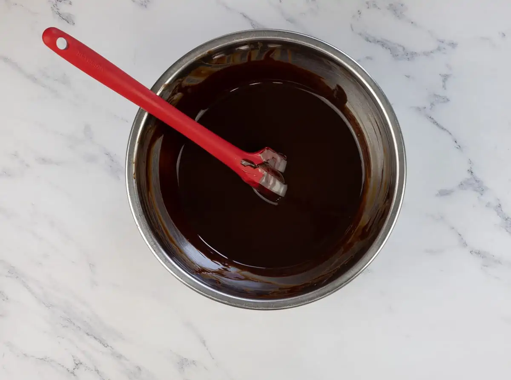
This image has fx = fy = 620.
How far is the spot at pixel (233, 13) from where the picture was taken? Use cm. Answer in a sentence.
The spot at pixel (233, 13) appears at a camera distance of 61.3 cm.

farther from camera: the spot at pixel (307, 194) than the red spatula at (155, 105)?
Yes.

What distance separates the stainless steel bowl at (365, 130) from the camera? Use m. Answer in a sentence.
The stainless steel bowl at (365, 130) lies at roughly 0.563 m from the camera.

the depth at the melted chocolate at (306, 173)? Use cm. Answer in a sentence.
The distance between the lens and the melted chocolate at (306, 173) is 58.6 cm.

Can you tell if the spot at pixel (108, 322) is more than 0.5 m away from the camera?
Yes.

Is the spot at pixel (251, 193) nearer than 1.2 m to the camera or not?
Yes.

